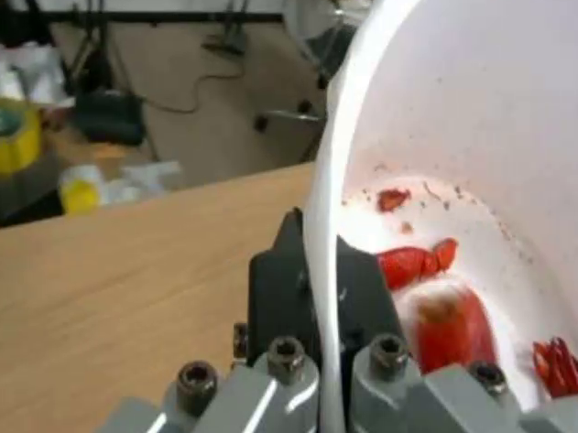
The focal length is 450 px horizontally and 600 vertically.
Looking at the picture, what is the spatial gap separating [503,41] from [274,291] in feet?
0.522

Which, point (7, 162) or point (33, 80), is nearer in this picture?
point (7, 162)

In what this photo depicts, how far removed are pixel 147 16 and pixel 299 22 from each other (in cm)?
123.0

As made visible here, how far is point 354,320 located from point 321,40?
2.041 metres

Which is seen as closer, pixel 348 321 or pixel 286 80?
pixel 348 321

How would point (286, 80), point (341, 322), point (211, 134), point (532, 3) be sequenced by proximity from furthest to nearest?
point (286, 80) → point (211, 134) → point (532, 3) → point (341, 322)

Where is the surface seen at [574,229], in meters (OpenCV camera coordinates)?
(0.151, 0.005, 0.243)

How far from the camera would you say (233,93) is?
2686 millimetres

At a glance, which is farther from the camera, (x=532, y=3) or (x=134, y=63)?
(x=134, y=63)

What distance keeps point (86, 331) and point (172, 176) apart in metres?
1.542

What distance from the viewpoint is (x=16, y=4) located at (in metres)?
2.203

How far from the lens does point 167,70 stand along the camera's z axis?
8.613ft

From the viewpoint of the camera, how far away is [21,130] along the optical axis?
2.572ft

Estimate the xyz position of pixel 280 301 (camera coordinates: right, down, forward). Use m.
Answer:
(-0.002, 0.017, 0.117)

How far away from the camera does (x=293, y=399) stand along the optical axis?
0.309 ft

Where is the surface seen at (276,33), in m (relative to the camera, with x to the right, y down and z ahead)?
(-0.103, -1.029, 3.418)

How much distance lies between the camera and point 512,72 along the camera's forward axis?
22.4 centimetres

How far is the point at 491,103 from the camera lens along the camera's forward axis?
231mm

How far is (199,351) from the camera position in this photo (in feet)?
1.805

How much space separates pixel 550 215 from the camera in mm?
246

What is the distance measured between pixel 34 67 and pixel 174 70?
3.457ft

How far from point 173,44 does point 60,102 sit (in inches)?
49.00

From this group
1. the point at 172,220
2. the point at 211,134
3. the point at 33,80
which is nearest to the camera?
the point at 172,220
